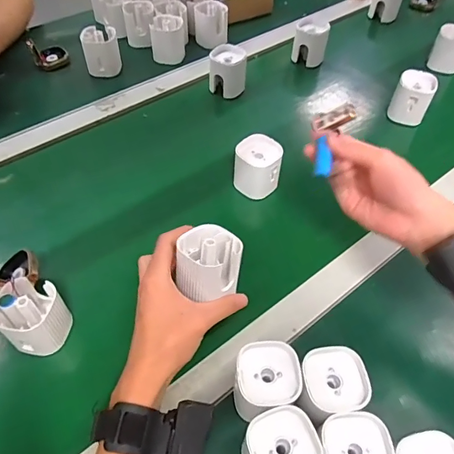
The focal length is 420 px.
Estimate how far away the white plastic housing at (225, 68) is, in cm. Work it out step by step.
Edge pixels: (227, 43), (227, 99)
Actual span ≈ 9.4 cm
Span in pixels = 99 - 43 = 56 px
Distance from the camera = focal length * actual span / span in pixels = 420 * 9.4 / 56 = 70.5 cm
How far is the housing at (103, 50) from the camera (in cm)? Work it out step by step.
Edge pixels: (106, 26), (106, 78)
Actual span ≈ 8.9 cm
Span in pixels = 78 - 26 = 52 px
Distance from the camera = focal length * actual span / span in pixels = 420 * 8.9 / 52 = 71.9 cm
